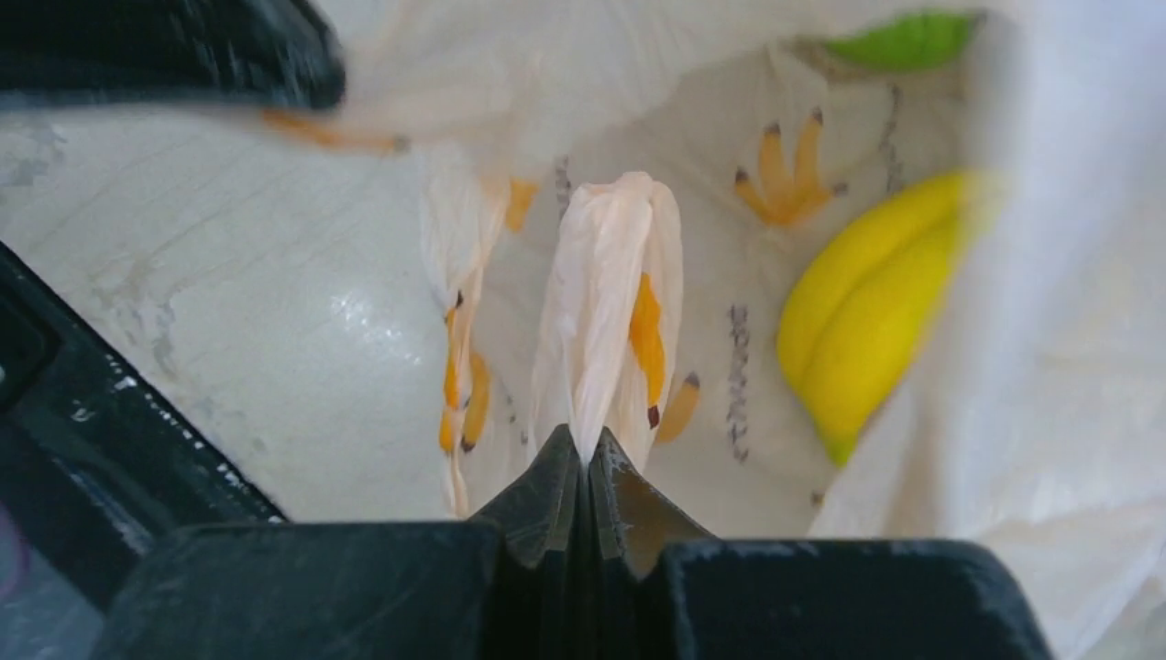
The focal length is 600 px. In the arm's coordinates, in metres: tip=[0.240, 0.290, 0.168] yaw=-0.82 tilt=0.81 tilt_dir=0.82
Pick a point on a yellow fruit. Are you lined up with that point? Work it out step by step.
Yellow fruit: at (868, 292)
Where the gripper would land, going straight down: (613, 388)
Error right in the picture ≈ 0.105 m
Error up in the picture ≈ 0.044 m
Picture right, in the arm's axes = (cos(yaw), sin(yaw)) = (cos(-0.82), sin(-0.82)) = (0.682, -0.731)
Picture up, in the arm's axes = (-sin(yaw), cos(yaw)) = (0.731, 0.682)
Move = error right × picture right + error up × picture up = 0.105 × (0.682, -0.731) + 0.044 × (0.731, 0.682) = (0.104, -0.047) m
New position = tip + move = (0.240, 0.290) + (0.104, -0.047) = (0.344, 0.243) m
Length of the move = √(0.104² + (-0.047)²) = 0.114 m
Lined up (within 0.02 m)? 0.114 ≥ 0.02, so no
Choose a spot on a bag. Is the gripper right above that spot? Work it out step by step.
Bag: at (545, 96)
Where the gripper would land, going straight down: (613, 388)
Error right in the picture ≈ -0.033 m
Error up in the picture ≈ 0.144 m
Picture right, in the arm's axes = (cos(yaw), sin(yaw)) = (cos(-0.82), sin(-0.82)) = (0.682, -0.731)
Picture up, in the arm's axes = (-sin(yaw), cos(yaw)) = (0.731, 0.682)
Move = error right × picture right + error up × picture up = -0.033 × (0.682, -0.731) + 0.144 × (0.731, 0.682) = (0.083, 0.122) m
New position = tip + move = (0.240, 0.290) + (0.083, 0.122) = (0.323, 0.412) m
Length of the move = √(0.083² + 0.122²) = 0.148 m
Lined up (within 0.02 m)? 0.148 ≥ 0.02, so no
